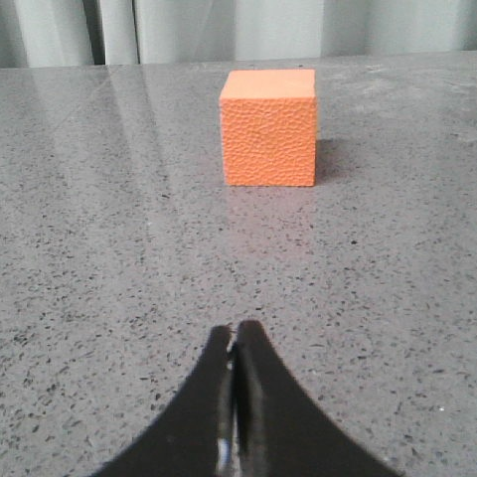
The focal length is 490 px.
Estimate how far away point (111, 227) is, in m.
0.290
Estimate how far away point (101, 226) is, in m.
0.291
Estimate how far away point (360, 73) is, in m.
0.545
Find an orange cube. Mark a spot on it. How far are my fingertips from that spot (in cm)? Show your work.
Where the fingertips would meet: pixel (246, 361), depth ≈ 11.7 cm
Orange cube: pixel (269, 126), depth ≈ 30.3 cm
Ahead = object depth - fingertip depth = 30.3 - 11.7 = 18.6 cm
Right of the fingertips ≈ 1.9 cm
Down from the fingertips ≈ -9.4 cm
Total distance = √(ahead² + right² + down²) = √(18.6² + 1.9² + (-9.4)²) = 20.9 cm
